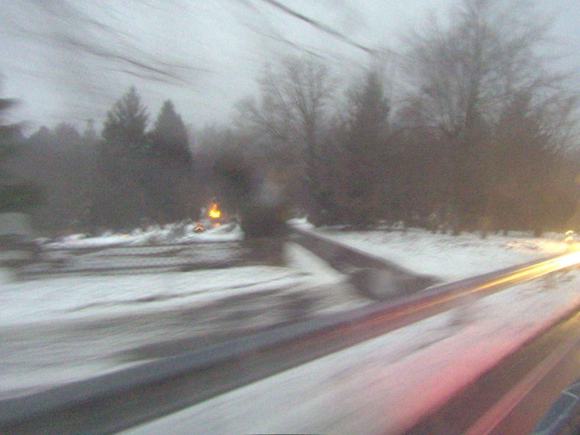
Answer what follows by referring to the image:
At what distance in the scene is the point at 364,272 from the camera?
40.4 ft

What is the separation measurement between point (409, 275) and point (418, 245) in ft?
22.9

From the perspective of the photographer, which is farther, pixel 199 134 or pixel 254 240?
pixel 254 240

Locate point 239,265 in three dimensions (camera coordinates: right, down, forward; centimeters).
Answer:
(-166, 151, 1192)

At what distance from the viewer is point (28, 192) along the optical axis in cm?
1692

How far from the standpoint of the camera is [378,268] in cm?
1293

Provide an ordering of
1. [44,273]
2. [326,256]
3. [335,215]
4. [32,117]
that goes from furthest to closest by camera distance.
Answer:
[335,215], [326,256], [44,273], [32,117]

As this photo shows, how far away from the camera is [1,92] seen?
4538 millimetres

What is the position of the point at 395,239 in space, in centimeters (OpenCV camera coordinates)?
(612, 124, 2102)

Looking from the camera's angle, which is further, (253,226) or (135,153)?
(135,153)

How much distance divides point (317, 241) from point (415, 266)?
349 inches

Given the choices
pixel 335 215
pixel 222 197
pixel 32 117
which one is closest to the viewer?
pixel 32 117

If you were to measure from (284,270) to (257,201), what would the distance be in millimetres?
3804

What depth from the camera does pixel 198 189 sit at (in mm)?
77988

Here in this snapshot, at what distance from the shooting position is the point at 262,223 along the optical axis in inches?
491

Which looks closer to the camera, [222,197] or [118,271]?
[118,271]

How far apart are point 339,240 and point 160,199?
61.1 meters

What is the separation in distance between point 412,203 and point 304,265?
2200 centimetres

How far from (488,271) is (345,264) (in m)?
5.00

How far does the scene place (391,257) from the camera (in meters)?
15.1

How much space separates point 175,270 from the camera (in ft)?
37.2

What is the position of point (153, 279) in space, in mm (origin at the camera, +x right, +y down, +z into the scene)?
(-4136, 1803, 10867)

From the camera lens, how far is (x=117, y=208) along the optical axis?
49.2 meters
